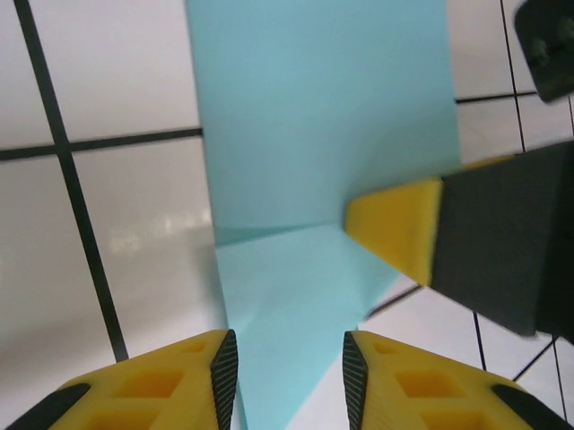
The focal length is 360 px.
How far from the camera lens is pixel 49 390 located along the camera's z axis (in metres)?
0.11

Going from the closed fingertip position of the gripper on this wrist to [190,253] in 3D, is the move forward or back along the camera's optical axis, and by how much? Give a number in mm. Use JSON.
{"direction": "forward", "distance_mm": 38}

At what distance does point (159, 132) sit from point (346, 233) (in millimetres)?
96

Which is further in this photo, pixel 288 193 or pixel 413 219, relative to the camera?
pixel 288 193

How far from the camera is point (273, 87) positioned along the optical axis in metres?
0.15

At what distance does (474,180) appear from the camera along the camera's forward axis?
0.350ft

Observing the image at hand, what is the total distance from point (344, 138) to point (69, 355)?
0.466 feet

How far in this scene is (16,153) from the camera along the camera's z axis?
4.11 inches

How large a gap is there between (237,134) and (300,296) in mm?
74

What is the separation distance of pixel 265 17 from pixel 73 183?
104mm

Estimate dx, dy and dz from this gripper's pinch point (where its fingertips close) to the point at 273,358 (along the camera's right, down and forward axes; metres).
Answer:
(-0.006, 0.026, 0.055)

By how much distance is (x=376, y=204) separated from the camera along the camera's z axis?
131 mm

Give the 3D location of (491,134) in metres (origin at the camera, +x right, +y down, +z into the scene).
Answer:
(0.145, -0.058, 0.247)

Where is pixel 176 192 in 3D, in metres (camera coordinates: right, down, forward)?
(-0.040, -0.009, 0.130)

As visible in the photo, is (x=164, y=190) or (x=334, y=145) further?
(x=334, y=145)

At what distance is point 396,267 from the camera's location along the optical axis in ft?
0.40

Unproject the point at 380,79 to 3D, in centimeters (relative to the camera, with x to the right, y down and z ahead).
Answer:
(5.1, -7.4, 18.9)

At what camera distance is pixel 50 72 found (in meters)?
0.11

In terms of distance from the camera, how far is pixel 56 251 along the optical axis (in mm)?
109

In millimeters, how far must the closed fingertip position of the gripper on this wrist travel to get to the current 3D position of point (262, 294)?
54

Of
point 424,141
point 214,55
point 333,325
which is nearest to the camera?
point 214,55

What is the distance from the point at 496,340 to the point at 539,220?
179mm

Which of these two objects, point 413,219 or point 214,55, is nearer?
point 413,219

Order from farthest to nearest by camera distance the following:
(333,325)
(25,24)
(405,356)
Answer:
(333,325) → (25,24) → (405,356)

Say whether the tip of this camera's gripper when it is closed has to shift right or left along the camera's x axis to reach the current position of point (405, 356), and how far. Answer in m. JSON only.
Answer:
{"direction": "right", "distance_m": 0.024}

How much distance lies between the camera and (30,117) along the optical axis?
106 millimetres

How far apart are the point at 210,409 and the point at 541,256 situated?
0.323 ft
